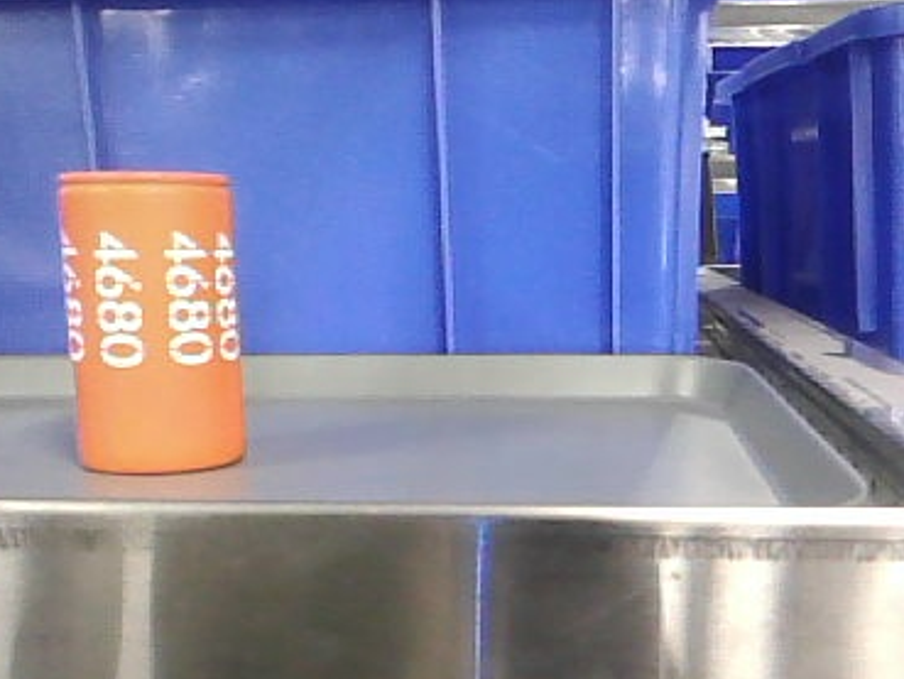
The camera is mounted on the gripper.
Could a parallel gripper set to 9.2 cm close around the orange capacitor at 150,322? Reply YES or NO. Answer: YES.
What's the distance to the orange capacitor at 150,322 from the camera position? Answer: Roughly 32.7 cm.
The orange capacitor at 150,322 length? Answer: close to 8.2 cm
